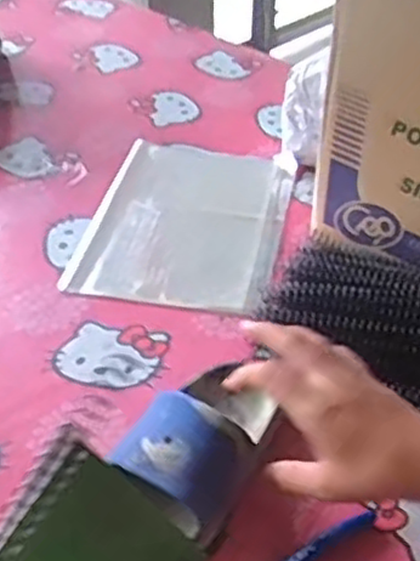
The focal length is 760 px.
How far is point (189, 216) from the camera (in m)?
0.728
